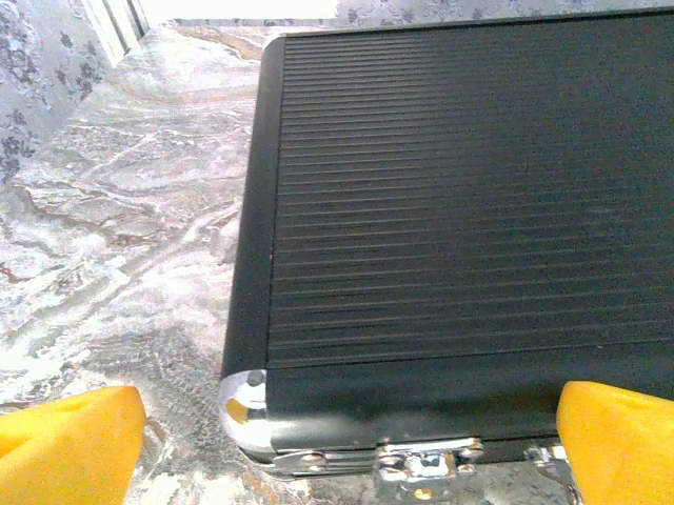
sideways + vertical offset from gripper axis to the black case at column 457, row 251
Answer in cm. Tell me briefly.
Go 3.2 centimetres to the right and 2.0 centimetres up.
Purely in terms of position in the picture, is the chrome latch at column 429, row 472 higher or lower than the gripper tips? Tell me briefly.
In the picture, the chrome latch at column 429, row 472 appears lower than the gripper tips.
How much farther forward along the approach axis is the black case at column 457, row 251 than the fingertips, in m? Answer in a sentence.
To be level with the black case at column 457, row 251, the gripper must still advance 0.040 metres.
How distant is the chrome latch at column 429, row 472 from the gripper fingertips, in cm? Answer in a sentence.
The Euclidean distance from the gripper fingertips to the chrome latch at column 429, row 472 is 3.2 centimetres.
